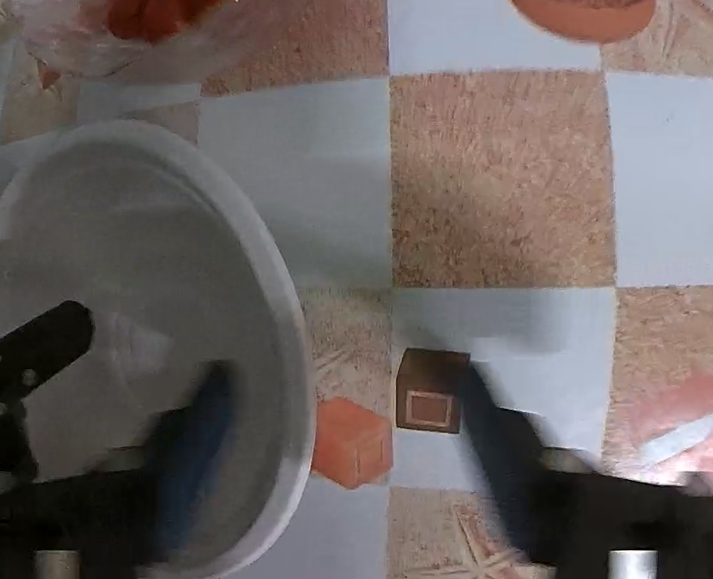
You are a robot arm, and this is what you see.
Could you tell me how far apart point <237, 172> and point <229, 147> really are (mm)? Roughly 10 mm in a straight line.
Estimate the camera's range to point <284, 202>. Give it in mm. It's about 154 mm away.
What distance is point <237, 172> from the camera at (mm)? 158 mm from the camera.
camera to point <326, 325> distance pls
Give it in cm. Maybe 15.3 cm.
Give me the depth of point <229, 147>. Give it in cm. I'd say 15.8 cm.
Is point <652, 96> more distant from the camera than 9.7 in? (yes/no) No
